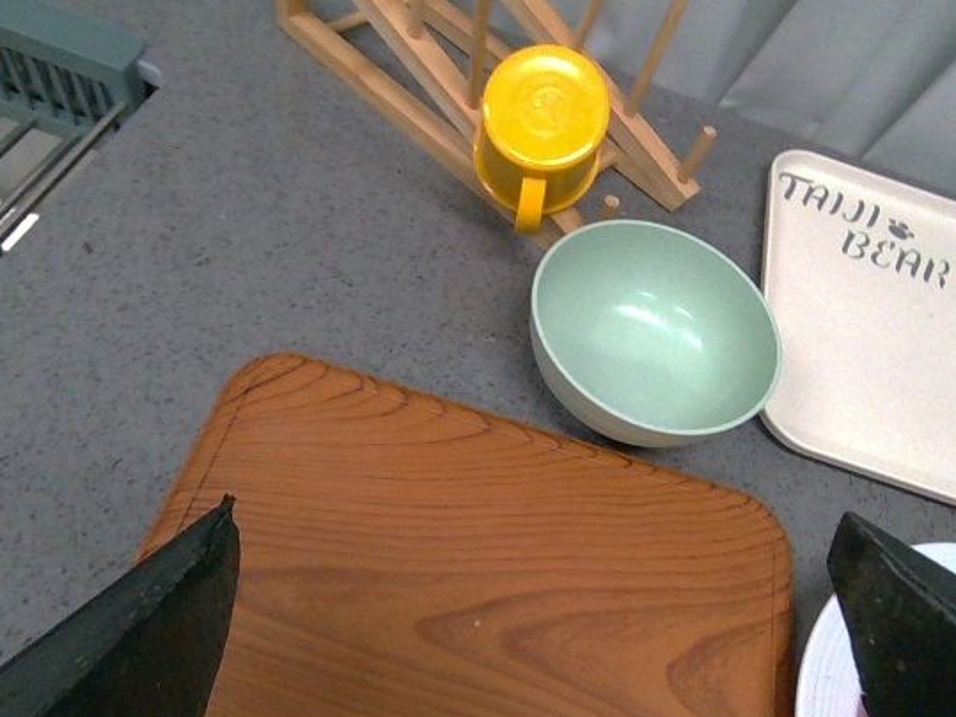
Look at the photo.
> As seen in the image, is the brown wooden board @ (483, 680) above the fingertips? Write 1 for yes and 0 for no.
0
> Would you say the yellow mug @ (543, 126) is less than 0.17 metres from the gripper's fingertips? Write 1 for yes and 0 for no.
0
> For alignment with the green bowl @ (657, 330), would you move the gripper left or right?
Right
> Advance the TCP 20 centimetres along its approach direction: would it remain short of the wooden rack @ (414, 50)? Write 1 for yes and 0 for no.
1
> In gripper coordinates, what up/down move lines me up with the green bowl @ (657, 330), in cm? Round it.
Down 11 centimetres
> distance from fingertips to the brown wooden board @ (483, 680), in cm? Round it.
Around 23 centimetres
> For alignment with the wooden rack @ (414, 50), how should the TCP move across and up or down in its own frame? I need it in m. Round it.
Left 0.04 metres, then up 0.04 metres
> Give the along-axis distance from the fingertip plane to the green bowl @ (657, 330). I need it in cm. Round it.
Around 31 centimetres
